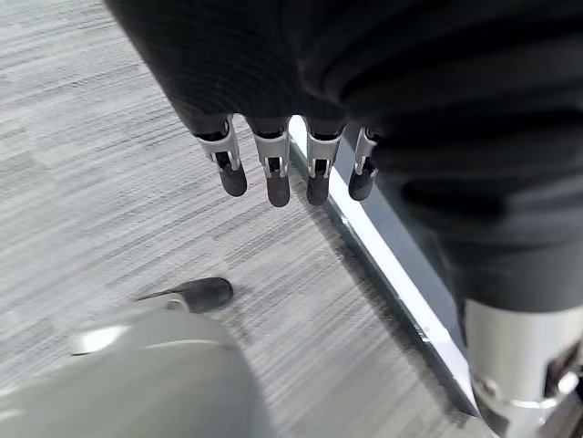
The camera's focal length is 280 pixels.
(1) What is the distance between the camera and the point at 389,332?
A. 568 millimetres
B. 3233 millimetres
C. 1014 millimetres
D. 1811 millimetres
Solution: A. 568 millimetres
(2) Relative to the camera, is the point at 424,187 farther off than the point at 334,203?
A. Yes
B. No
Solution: B. No
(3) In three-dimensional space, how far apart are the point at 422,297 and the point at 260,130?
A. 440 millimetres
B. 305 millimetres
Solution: A. 440 millimetres
